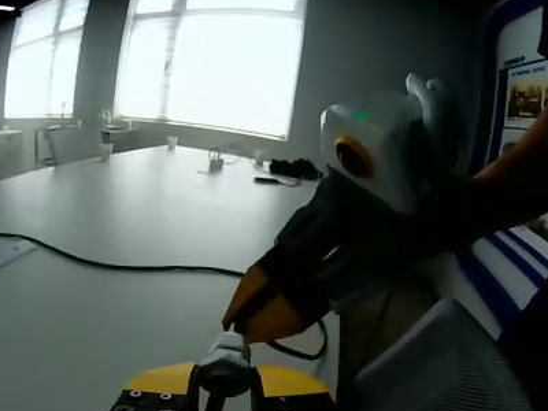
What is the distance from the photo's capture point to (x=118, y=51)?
261.1cm

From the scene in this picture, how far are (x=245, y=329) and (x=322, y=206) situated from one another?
0.099m

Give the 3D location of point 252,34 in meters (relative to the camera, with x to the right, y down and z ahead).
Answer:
(-0.130, -1.580, 2.347)

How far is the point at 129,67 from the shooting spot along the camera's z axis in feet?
8.785

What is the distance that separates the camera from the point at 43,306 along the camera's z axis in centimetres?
29.3

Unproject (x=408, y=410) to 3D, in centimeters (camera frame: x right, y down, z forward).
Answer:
(15.2, 20.1, 22.1)

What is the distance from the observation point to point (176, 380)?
86 mm

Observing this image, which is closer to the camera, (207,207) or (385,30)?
(207,207)

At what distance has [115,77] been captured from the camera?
268.7 centimetres

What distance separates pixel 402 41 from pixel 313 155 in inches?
51.70

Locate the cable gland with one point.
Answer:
(225, 356)

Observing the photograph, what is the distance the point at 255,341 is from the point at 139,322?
9.55 inches

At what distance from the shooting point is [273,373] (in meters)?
0.096

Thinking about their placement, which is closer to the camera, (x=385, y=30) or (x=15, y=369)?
(x=15, y=369)

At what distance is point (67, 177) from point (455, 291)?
239.0cm

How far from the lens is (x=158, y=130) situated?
8.889 feet

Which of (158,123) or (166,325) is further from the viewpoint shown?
(158,123)

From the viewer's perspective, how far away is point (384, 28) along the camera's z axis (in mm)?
1999
